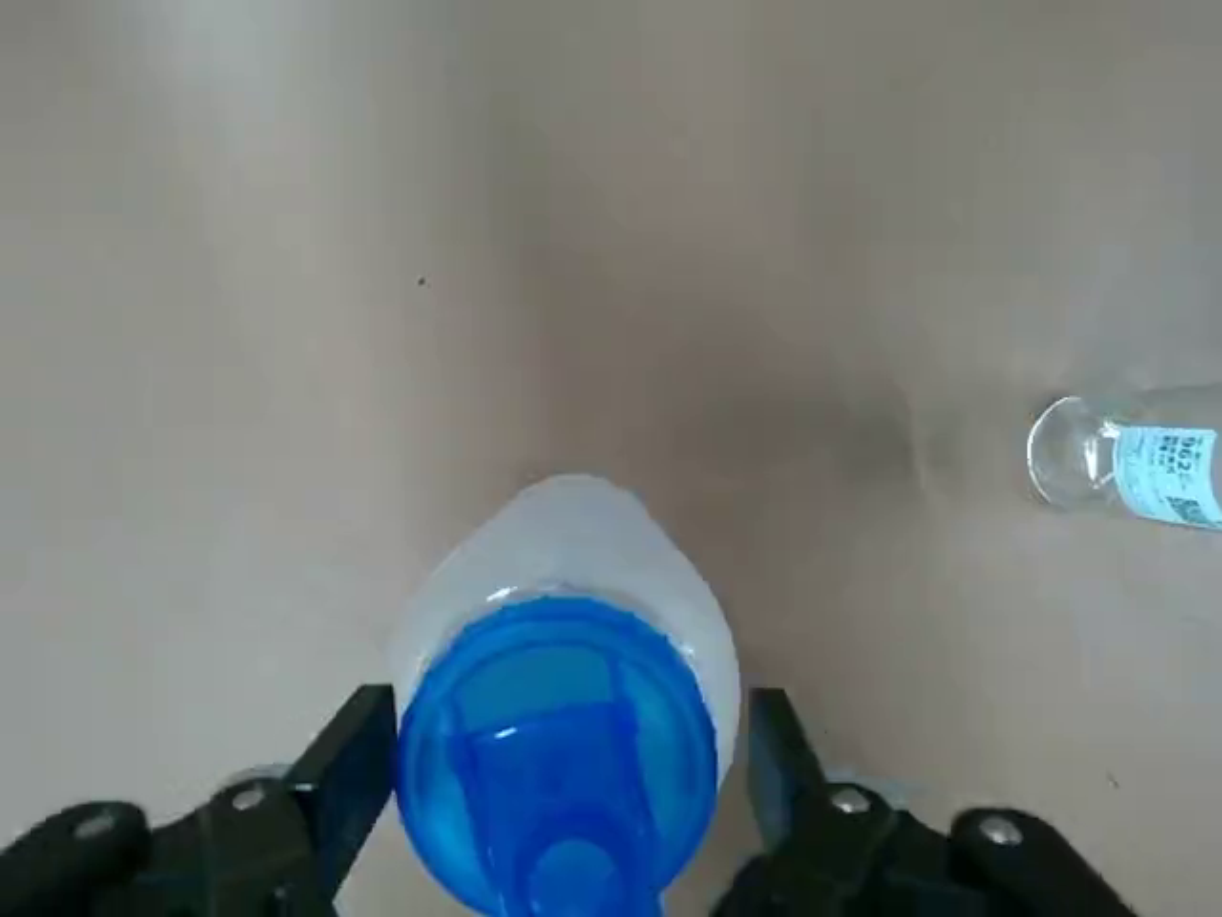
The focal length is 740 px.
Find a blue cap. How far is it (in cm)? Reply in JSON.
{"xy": [558, 774], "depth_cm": 12.4}
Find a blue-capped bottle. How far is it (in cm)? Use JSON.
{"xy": [566, 667], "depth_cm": 13.2}
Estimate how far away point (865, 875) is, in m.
0.084
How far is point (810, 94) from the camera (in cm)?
37.7
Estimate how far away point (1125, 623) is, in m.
0.394
